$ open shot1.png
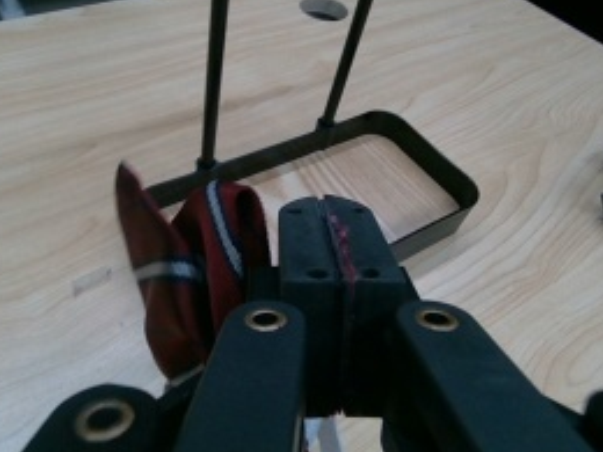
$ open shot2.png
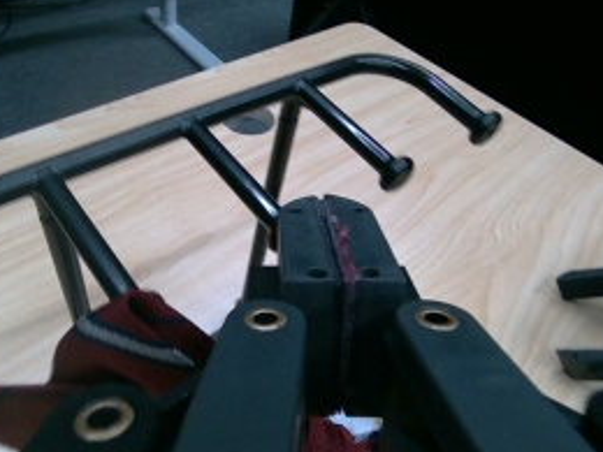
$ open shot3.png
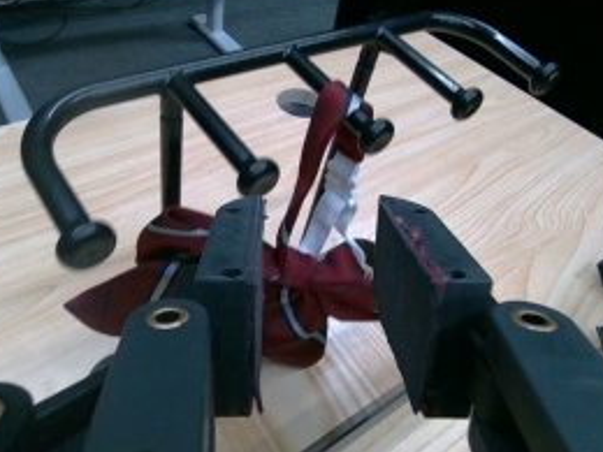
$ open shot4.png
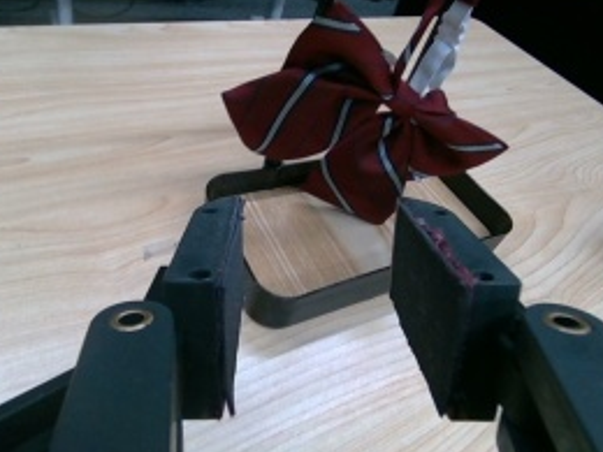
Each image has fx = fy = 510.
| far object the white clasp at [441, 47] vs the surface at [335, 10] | The white clasp at [441, 47]. |
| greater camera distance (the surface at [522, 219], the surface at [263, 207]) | The surface at [522, 219]. |
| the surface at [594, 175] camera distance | 49.0 centimeters. |
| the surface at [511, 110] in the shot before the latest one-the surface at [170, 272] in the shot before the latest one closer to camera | The surface at [170, 272] in the shot before the latest one. |
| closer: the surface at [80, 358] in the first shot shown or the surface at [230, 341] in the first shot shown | The surface at [230, 341] in the first shot shown. |
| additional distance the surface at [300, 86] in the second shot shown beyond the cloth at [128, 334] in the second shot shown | 8.2 centimeters. |
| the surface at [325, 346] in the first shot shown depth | 8.4 centimeters. |
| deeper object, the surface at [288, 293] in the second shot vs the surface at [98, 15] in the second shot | The surface at [98, 15] in the second shot. |
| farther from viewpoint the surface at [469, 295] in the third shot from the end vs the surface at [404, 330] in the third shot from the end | The surface at [469, 295] in the third shot from the end. |
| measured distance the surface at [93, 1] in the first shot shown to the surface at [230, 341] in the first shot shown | 185.0 centimeters. |
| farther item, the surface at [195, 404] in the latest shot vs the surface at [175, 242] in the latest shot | The surface at [175, 242] in the latest shot. |
